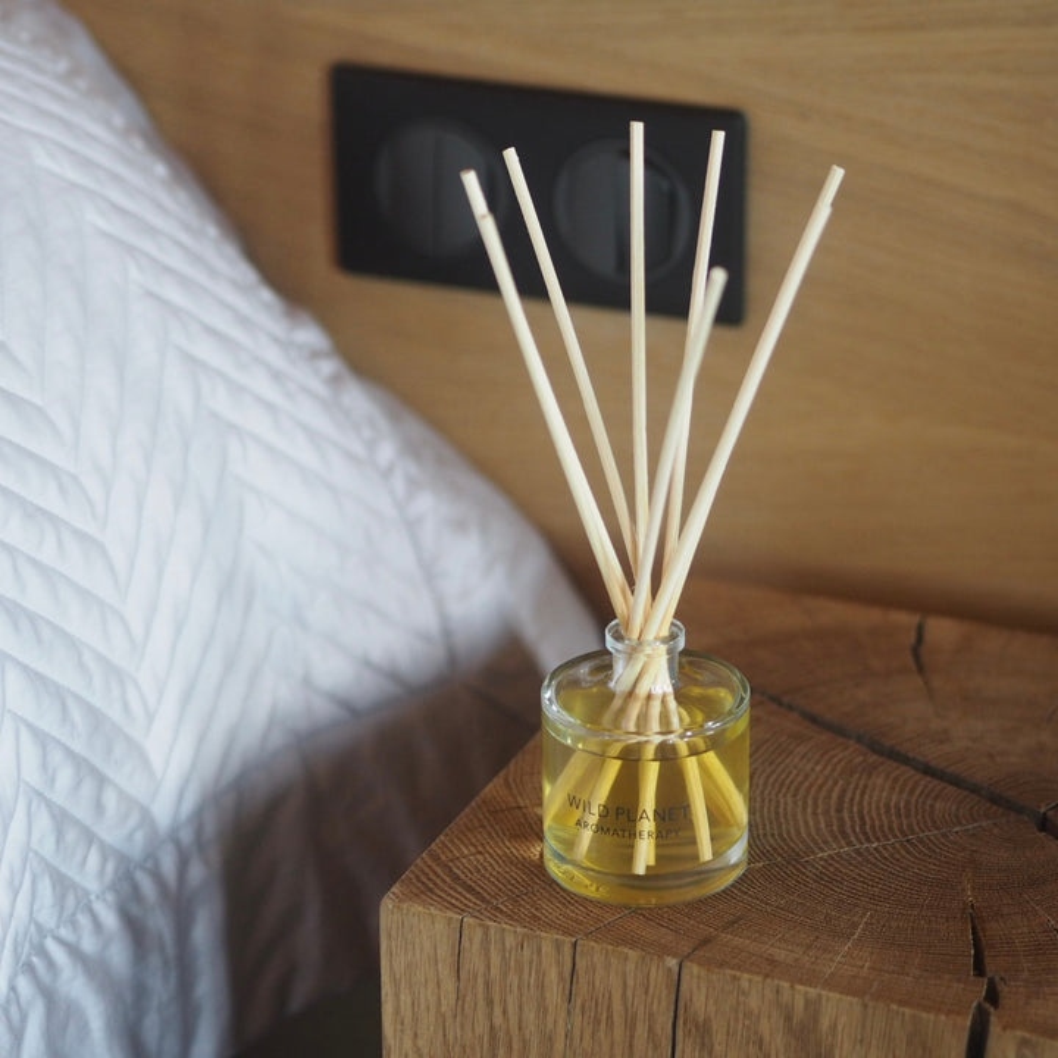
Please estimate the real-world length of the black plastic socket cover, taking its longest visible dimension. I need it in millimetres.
172 mm.
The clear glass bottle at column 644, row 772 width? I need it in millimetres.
63 mm.
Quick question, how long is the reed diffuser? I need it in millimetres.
243 mm.
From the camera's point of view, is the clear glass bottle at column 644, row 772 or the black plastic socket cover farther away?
The black plastic socket cover.
